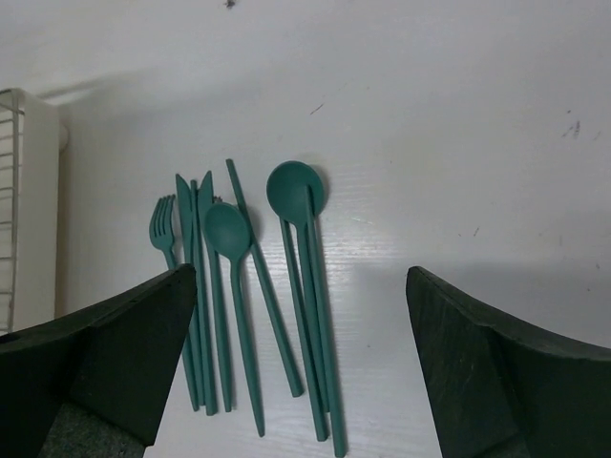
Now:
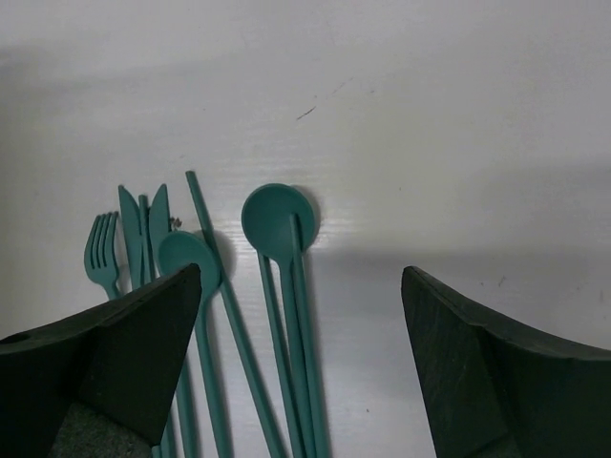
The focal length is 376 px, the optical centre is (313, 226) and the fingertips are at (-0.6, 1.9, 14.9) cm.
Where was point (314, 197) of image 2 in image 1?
[323, 172]
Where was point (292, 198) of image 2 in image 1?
[305, 173]
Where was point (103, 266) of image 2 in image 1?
[163, 234]
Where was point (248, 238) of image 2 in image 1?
[272, 206]
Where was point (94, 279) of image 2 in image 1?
[156, 245]
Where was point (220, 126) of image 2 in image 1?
[251, 123]
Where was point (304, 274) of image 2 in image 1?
[316, 233]
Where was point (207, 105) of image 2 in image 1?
[242, 109]
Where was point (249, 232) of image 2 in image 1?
[272, 202]
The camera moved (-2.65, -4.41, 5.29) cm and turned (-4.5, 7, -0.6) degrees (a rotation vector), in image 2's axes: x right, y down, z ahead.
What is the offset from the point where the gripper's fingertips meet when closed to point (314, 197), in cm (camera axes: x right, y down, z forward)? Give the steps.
In image 1: (323, 172)
Lens distortion: small
Corrected for the turn = (323, 172) rotated by (4.5, -7, 0.6) degrees = (277, 141)
Disparity in y = 141 - 197 = -56 px
Pixels from centre = 141 - 226 = -85 px
Depth = (focal length * move down - pixels from centre * move ahead) / disparity = (376 * (-4.41) - (-85) * 5.29) / (-56) = (-1658.16 - (-449.65)) / (-56) = -1208.51 / (-56) = 21.6 cm
Right of the camera = (x - centre x) * depth / focal length = (314 - 313) * 21.6 / 376 = 0.1 cm
Down from the camera = (y - centre y) * depth / focal length = (197 - 226) * 21.6 / 376 = -1.7 cm
Offset = (right, down, depth) - fingertips = (0.1, -1.7, 21.6) - (-0.6, 1.9, 14.9) = (0.7, -3.6, 6.7) cm
Would closing now pinch that exact spot? no
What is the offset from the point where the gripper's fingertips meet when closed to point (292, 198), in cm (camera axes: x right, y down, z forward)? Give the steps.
In image 1: (305, 173)
Lens distortion: small
Corrected for the turn = (305, 173) rotated by (4.5, -7, 0.6) degrees = (259, 141)
Disparity in y = 141 - 198 = -57 px
Pixels from centre = 141 - 226 = -85 px
Depth = (focal length * move down - pixels from centre * move ahead) / disparity = (376 * (-4.41) - (-85) * 5.29) / (-57) = (-1658.16 - (-449.65)) / (-57) = -1208.51 / (-57) = 21.2 cm
Right of the camera = (x - centre x) * depth / focal length = (292 - 313) * 21.2 / 376 = -1.2 cm
Down from the camera = (y - centre y) * depth / focal length = (198 - 226) * 21.2 / 376 = -1.6 cm
Offset = (right, down, depth) - fingertips = (-1.2, -1.6, 21.2) - (-0.6, 1.9, 14.9) = (-0.6, -3.5, 6.3) cm
Would closing now pinch that exact spot? no
